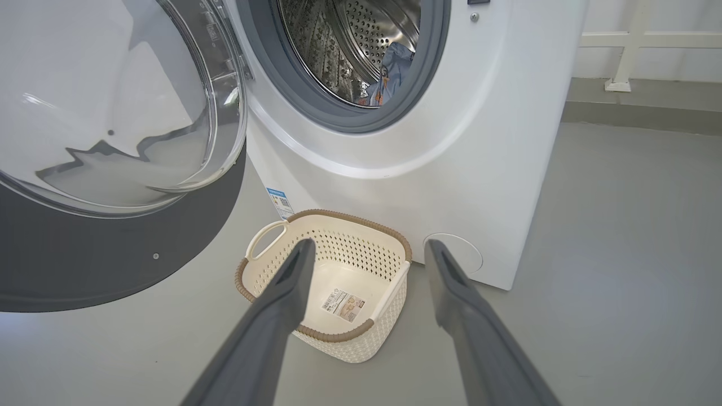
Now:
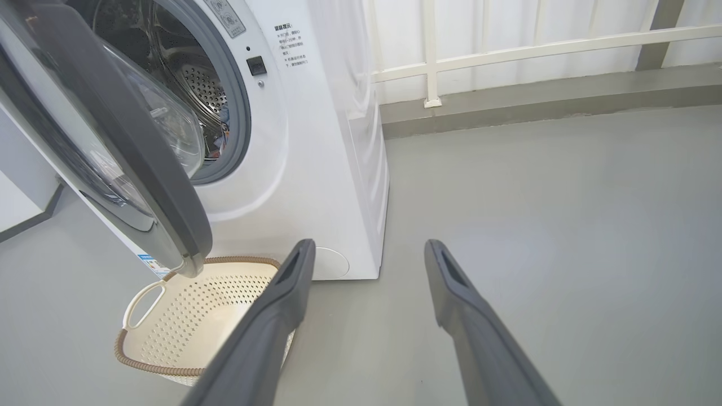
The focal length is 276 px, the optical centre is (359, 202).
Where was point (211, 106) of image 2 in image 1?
[363, 48]
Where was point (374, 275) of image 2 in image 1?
[508, 285]
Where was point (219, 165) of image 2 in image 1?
[379, 115]
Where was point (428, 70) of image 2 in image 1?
[628, 43]
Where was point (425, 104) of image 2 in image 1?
[607, 85]
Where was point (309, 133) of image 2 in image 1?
[519, 96]
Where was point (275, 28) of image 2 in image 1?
out of view
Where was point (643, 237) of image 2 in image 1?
out of view
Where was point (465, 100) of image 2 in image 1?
[661, 91]
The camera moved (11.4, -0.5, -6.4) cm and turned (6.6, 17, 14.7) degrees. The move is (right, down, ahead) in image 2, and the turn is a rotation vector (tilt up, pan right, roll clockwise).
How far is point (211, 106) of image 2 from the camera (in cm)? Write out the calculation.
Same point in image 1: (363, 48)
Lens distortion: small
Corrected for the turn = (363, 48) rotated by (-6.6, -17, -14.7) degrees = (246, 94)
Shift in x = 246 - 211 = 35 px
Pixels from centre = 246 - 359 = -113 px
Depth = (focal length * move right - pixels from centre * move ahead) / shift = (276 * 11.4 - (-113) * (-6.4)) / 35 = (3146.4 - 723.2) / 35 = 2423.2 / 35 = 69.2 cm
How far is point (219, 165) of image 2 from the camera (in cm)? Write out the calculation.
Same point in image 1: (379, 115)
Lens distortion: small
Corrected for the turn = (379, 115) rotated by (-6.6, -17, -14.7) degrees = (278, 155)
Shift in x = 278 - 219 = 59 px
Pixels from centre = 278 - 359 = -81 px
Depth = (focal length * move right - pixels from centre * move ahead) / shift = (276 * 11.4 - (-81) * (-6.4)) / 59 = (3146.4 - 518.4) / 59 = 2628 / 59 = 44.5 cm
